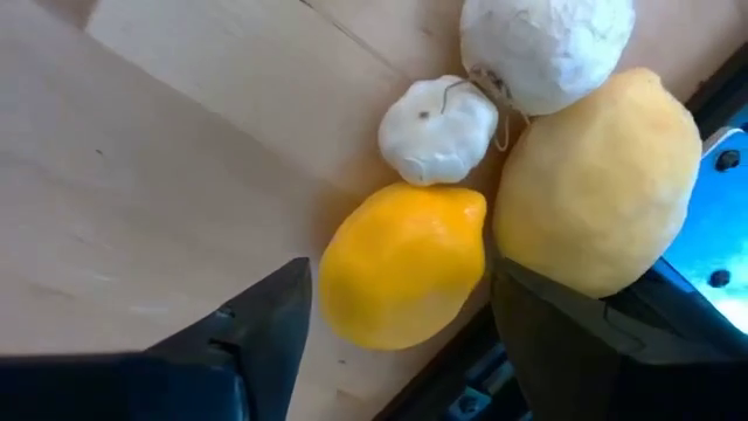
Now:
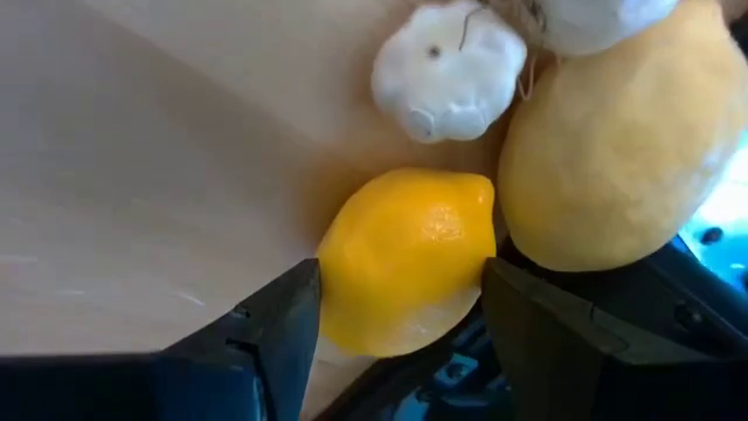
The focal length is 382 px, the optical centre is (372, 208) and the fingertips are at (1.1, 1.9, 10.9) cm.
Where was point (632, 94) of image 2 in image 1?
[586, 144]
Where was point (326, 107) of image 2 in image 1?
[343, 159]
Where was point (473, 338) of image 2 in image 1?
[488, 372]
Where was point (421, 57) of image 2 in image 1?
[413, 119]
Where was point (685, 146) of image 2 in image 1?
[637, 185]
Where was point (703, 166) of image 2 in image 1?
[656, 202]
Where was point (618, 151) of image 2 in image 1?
[580, 190]
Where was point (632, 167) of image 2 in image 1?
[594, 203]
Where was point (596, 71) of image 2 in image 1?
[558, 128]
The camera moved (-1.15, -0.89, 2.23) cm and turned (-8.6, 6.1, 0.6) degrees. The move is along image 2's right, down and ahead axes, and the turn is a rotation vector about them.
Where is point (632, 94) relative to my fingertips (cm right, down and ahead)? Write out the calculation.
Same point in image 1: (586, 144)
Lens distortion: small
With the camera's turn undone = (586, 144) rotated by (8.6, -6.1, -0.6) degrees = (541, 86)
Parallax in x = 541 − 632 = -91 px
Pixels from centre = 541 − 372 = 169 px
Depth = (focal length × move right − pixels from centre × move ahead) / parallax = (382 × (-1.15) − 169 × 2.23) / (-91) = (-439.3 − 376.87) / (-91) = -816.17 / (-91) = 9.0 cm
Right of the camera = (x − centre x) × depth / focal length = (632 − 372) × 9.0 / 382 = 6.1 cm
Down from the camera = (y − centre y) × depth / focal length = (94 − 208) × 9.0 / 382 = -2.7 cm
From the fingertips = (right, down, depth) − fingertips = (6.1, -2.7, 9.0) − (1.1, 1.9, 10.9) = (5.0, -4.6, -1.9) cm
Between the fingers? no
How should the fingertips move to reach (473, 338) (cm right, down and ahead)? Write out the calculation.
Same point in image 1: (488, 372)
Lens distortion: small
With the camera's turn undone = (488, 372) rotated by (8.6, -6.1, -0.6) degrees = (441, 304)
Parallax in y = 304 − 338 = -34 px
Pixels from centre = 304 − 208 = 96 px
Depth = (focal length × move down − pixels from centre × move ahead) / parallax = (382 × (-0.89) − 96 × 2.23) / (-34) = (-339.98 − 214.08) / (-34) = -554.06 / (-34) = 16.3 cm
Right of the camera = (x − centre x) × depth / focal length = (473 − 372) × 16.3 / 382 = 4.3 cm
Down from the camera = (y − centre y) × depth / focal length = (338 − 208) × 16.3 / 382 = 5.5 cm
From the fingertips = (right, down, depth) − fingertips = (4.3, 5.5, 16.3) − (1.1, 1.9, 10.9) = (3.2, 3.6, 5.4) cm
Between the fingers? no
